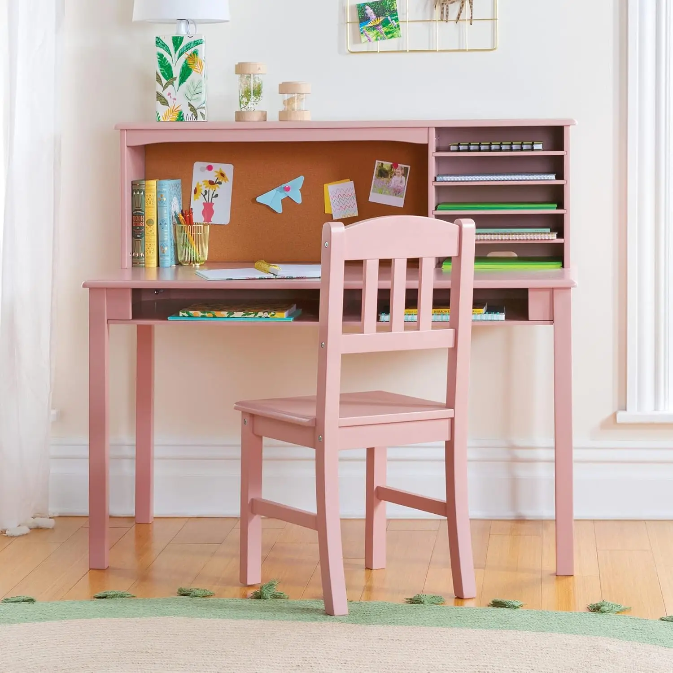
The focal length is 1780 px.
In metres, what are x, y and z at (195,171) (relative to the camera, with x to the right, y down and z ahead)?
(-0.42, -0.49, 5.34)

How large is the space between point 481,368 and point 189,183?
1034mm

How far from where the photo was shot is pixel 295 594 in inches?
163

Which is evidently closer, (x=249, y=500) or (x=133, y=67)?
(x=249, y=500)

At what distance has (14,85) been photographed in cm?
493

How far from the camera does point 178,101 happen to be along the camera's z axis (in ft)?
16.5

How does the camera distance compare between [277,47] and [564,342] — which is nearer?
[564,342]

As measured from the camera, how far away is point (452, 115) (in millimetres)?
5177

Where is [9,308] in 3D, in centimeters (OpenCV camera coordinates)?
(-92, -8, 500)

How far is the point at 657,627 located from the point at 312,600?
0.78 m

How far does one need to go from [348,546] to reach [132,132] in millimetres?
1301

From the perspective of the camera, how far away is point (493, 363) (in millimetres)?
5300

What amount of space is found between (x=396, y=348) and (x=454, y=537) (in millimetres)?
500

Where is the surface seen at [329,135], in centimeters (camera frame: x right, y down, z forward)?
(-2, -55, 489)

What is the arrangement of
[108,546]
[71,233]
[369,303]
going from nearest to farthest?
1. [369,303]
2. [108,546]
3. [71,233]

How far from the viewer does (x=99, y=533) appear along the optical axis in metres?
4.48

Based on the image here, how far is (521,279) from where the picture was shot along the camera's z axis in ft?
13.8

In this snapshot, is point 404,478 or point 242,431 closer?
point 242,431

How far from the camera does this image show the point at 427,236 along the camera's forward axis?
373 centimetres

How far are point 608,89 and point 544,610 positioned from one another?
1.79 meters

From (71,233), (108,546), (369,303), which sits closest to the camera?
(369,303)

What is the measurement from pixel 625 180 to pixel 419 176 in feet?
1.97

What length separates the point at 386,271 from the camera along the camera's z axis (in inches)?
197
